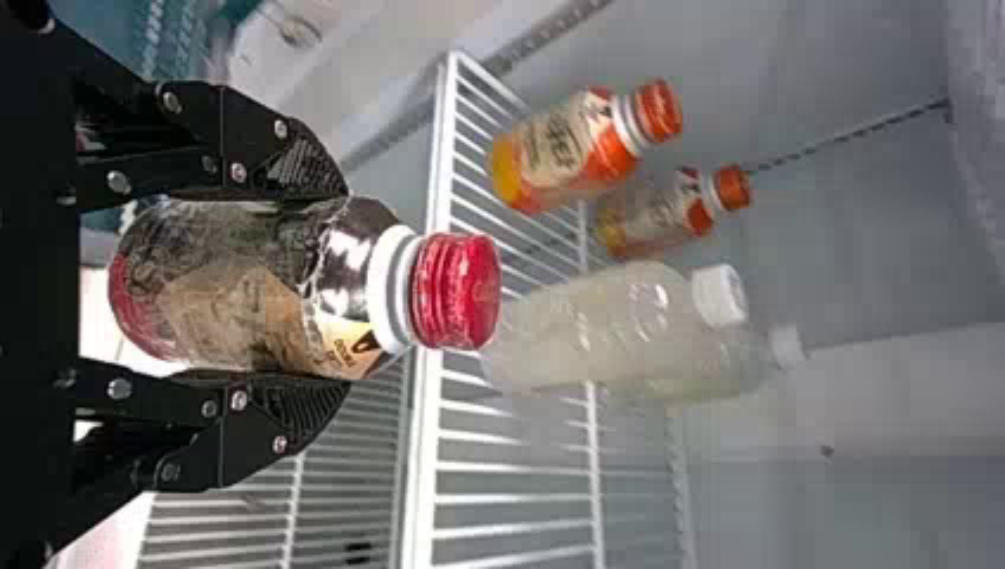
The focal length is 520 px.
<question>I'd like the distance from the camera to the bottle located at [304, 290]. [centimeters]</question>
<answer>About 15.3 centimeters.</answer>
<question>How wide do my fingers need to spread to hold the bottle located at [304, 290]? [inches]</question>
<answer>About 2.1 inches.</answer>
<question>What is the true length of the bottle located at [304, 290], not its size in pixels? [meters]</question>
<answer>About 0.135 meters.</answer>
